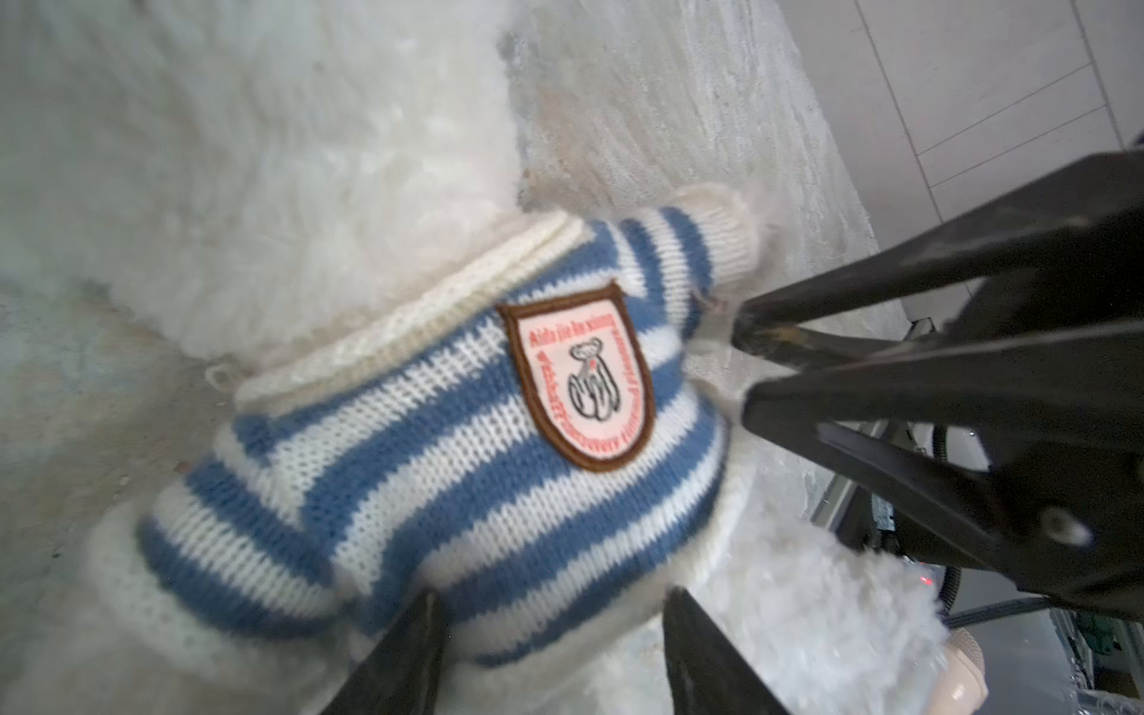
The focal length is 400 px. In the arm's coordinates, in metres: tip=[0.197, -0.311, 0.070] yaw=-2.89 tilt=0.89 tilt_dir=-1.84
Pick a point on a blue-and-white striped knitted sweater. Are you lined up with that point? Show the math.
Blue-and-white striped knitted sweater: pixel (403, 485)
Spot straight below the gripper: (548, 612)
Error right in the image ≈ -0.037 m
Error up in the image ≈ 0.026 m
Image right, in the arm's axes = (cos(yaw), sin(yaw)) = (cos(-2.89), sin(-2.89)) = (-0.969, -0.249)
Image up, in the arm's axes = (-sin(yaw), cos(yaw)) = (0.249, -0.969)
Move = error right × image right + error up × image up = -0.037 × (-0.969, -0.249) + 0.026 × (0.249, -0.969) = (0.042, -0.016) m
Target = tip + move = (0.197, -0.311) + (0.042, -0.016) = (0.239, -0.327) m
Distance to move = √(0.042² + (-0.016)²) = 0.045 m
Lined up (within 0.02 m)? 0.045 ≥ 0.02, so no
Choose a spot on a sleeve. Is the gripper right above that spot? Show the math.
Sleeve: pixel (689, 242)
Spot straight below the gripper: (548, 612)
Error right in the image ≈ 0.030 m
Error up in the image ≈ 0.089 m
Image right, in the arm's axes = (cos(yaw), sin(yaw)) = (cos(-2.89), sin(-2.89)) = (-0.969, -0.249)
Image up, in the arm's axes = (-sin(yaw), cos(yaw)) = (0.249, -0.969)
Move = error right × image right + error up × image up = 0.030 × (-0.969, -0.249) + 0.089 × (0.249, -0.969) = (-0.007, -0.094) m
Target = tip + move = (0.197, -0.311) + (-0.007, -0.094) = (0.190, -0.405) m
Distance to move = √((-0.007)² + (-0.094)²) = 0.094 m
Lined up (within 0.02 m)? 0.094 ≥ 0.02, so no
